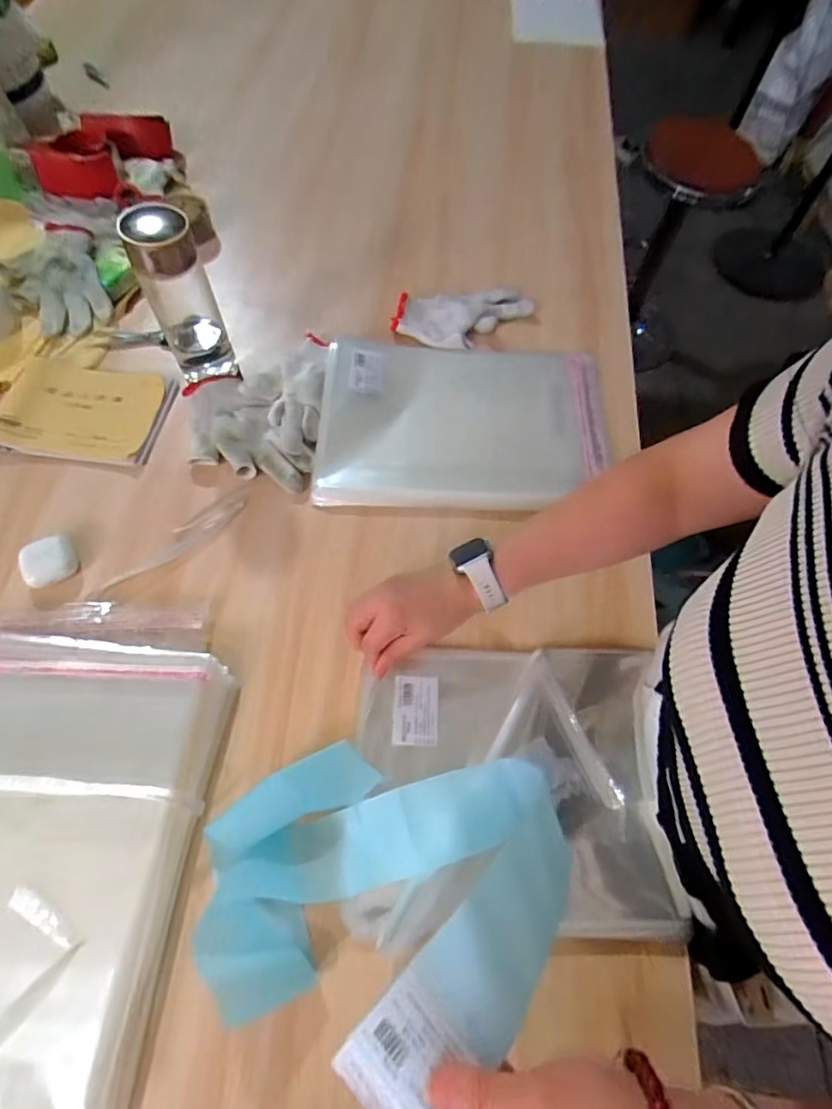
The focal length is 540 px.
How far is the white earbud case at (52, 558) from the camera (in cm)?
54.5
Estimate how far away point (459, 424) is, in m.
0.626
